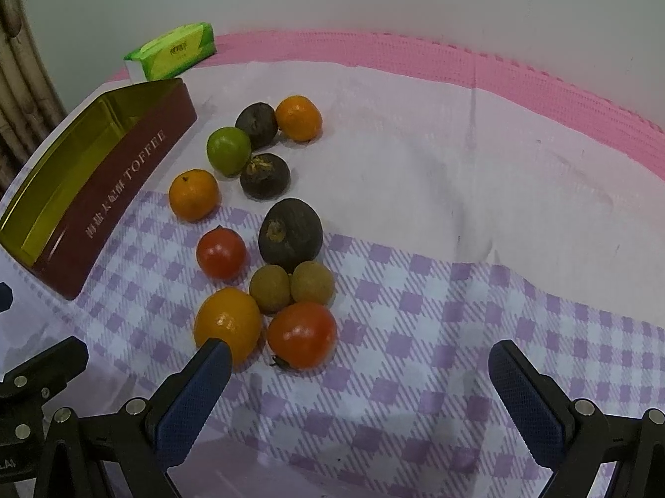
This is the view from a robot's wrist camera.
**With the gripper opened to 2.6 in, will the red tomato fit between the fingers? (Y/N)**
Y

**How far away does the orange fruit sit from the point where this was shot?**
5.2 in

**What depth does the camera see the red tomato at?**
5.2 in

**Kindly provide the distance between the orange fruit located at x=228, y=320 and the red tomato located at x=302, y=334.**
1.4 in

